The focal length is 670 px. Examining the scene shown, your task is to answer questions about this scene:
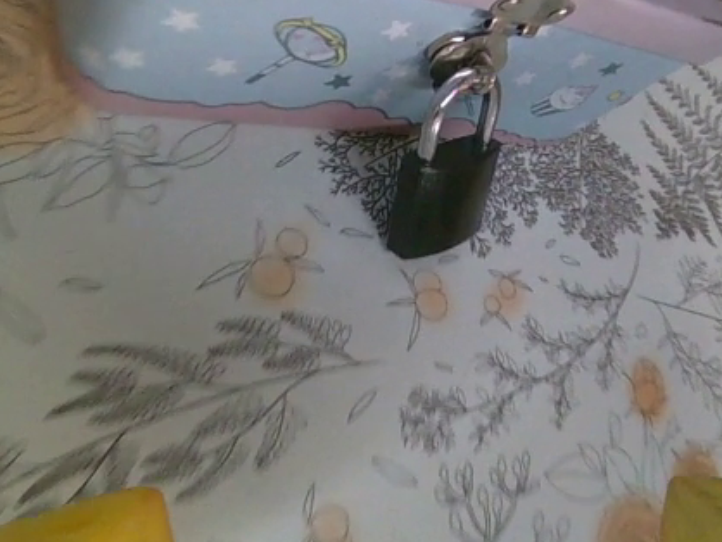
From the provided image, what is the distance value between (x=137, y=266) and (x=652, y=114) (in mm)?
228

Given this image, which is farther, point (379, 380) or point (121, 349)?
point (379, 380)

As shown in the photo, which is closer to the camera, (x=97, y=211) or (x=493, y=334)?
(x=97, y=211)

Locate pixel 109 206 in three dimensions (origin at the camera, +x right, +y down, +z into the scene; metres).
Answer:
(-0.055, -0.014, 0.151)

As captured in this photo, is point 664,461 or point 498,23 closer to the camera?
point 498,23

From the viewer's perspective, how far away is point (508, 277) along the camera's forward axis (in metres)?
0.208

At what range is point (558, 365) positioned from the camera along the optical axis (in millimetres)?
208

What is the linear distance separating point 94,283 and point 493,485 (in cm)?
11.3

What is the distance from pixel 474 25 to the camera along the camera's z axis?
150 millimetres

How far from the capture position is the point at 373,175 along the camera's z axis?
0.192 m

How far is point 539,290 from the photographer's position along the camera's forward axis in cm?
21.3

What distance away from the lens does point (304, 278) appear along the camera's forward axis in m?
0.171

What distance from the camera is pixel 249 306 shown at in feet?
0.528

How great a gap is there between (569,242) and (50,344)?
0.163m

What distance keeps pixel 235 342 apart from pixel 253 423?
1.9cm

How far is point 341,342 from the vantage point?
0.171 metres

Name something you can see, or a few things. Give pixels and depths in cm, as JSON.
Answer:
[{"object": "padlock", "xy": [441, 194], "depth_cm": 17.5}]

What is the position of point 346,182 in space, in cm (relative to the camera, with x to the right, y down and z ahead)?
(-0.4, -2.5, 18.7)
